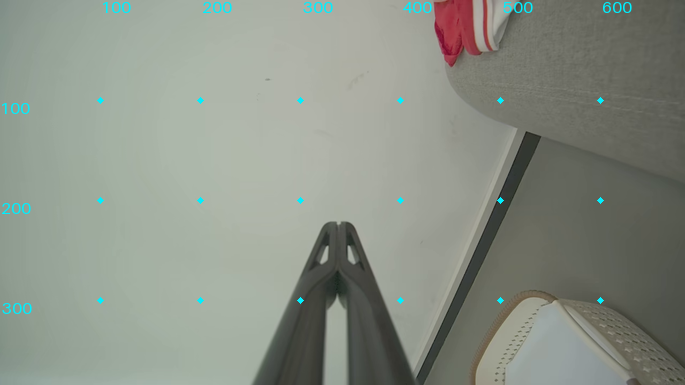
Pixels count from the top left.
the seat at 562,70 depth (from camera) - 17.7 cm
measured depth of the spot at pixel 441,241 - 66.3 cm
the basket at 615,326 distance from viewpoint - 33.0 cm
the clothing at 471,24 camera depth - 22.4 cm
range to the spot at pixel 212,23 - 43.3 cm
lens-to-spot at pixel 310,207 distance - 59.8 cm
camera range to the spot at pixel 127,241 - 60.4 cm
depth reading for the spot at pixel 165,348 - 76.9 cm
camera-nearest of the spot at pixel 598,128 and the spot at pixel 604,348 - The spot at pixel 598,128
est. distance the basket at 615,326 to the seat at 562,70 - 37.4 cm
